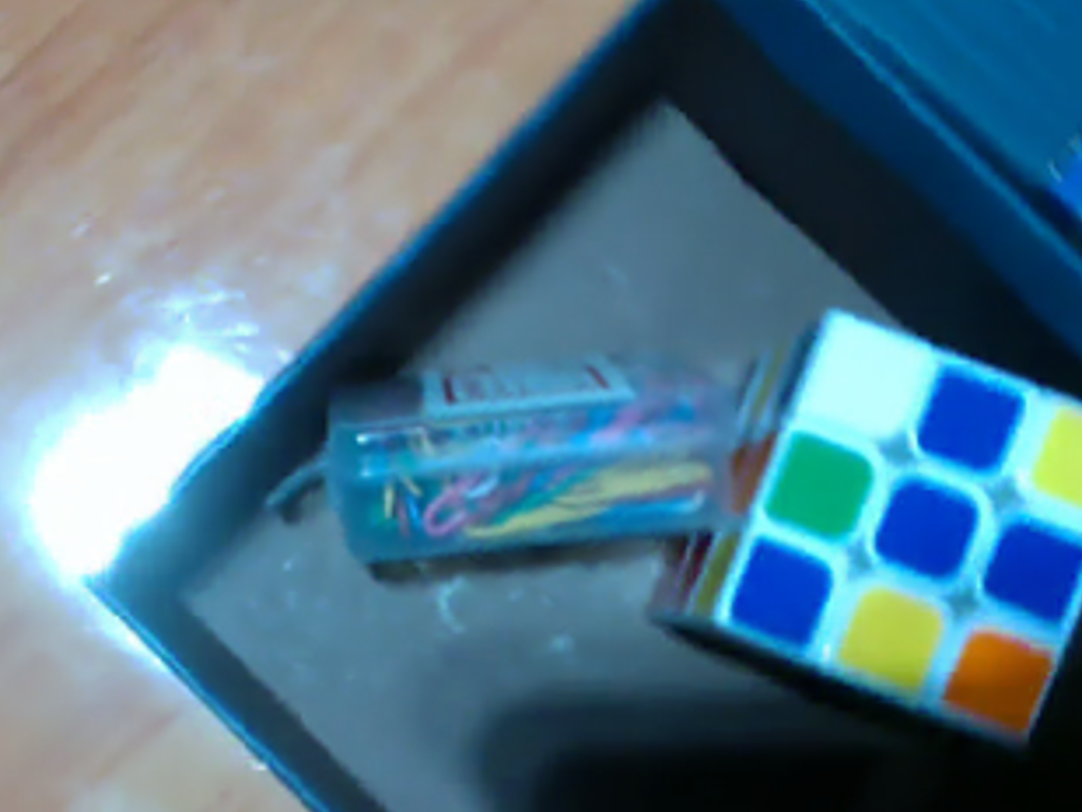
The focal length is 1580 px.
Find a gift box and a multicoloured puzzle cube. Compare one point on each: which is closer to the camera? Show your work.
Gift box: at (530, 743), depth ~ 31.9 cm
Multicoloured puzzle cube: at (905, 568), depth ~ 26.0 cm
Compare the depths: 26.0 < 31.9
Closer: multicoloured puzzle cube
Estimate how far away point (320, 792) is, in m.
0.261
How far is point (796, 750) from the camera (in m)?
0.318
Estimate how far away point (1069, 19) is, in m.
0.285
